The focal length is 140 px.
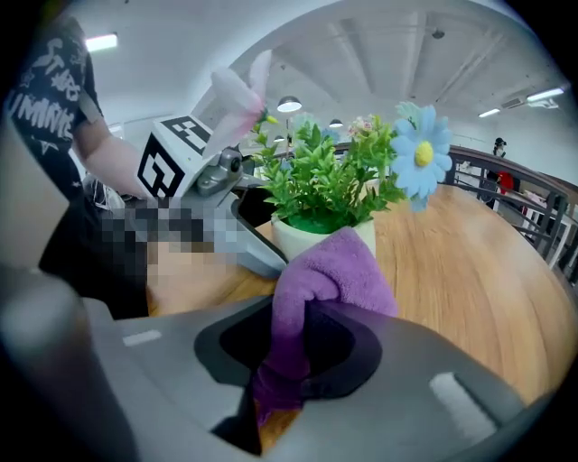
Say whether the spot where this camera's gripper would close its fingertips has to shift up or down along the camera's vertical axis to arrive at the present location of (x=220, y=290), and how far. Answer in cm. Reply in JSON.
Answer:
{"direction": "down", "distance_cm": 2.9}

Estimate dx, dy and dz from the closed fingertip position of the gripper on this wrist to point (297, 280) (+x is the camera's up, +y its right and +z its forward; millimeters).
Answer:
(17, 12, -14)

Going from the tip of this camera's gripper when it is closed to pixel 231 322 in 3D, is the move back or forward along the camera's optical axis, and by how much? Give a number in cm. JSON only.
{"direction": "back", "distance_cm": 4.9}

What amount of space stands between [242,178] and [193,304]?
17.9 cm

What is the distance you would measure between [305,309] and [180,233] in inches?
5.10

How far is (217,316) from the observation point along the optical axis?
0.060m

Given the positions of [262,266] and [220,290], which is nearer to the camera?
[262,266]

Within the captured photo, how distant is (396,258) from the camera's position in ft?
0.535

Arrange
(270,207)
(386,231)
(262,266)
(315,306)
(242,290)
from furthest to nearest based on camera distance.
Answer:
(386,231)
(270,207)
(242,290)
(262,266)
(315,306)

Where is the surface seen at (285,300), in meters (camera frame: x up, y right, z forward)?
(-0.049, -0.004, 0.087)

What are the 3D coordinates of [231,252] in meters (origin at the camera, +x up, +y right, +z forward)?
(-0.022, -0.055, 0.119)

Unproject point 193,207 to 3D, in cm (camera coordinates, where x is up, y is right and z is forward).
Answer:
(1.7, -8.1, 10.0)

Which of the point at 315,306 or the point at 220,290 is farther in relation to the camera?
the point at 220,290

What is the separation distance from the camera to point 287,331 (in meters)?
0.083

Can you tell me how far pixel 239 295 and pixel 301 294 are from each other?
102 millimetres

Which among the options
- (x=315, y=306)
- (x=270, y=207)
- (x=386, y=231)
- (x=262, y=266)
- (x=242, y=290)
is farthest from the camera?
(x=386, y=231)

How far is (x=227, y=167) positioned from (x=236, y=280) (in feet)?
0.476

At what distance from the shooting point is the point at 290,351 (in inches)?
3.24

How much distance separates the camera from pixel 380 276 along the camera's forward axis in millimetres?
89

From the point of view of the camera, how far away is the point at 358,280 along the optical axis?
87 mm

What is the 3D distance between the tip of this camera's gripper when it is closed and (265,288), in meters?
0.060

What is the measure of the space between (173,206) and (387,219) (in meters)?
0.354

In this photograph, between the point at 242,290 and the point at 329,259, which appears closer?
the point at 329,259

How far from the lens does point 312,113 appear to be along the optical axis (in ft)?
14.067

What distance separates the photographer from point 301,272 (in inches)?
3.74

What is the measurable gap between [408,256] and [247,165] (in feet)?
3.849

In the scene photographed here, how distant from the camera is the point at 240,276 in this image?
0.598 feet
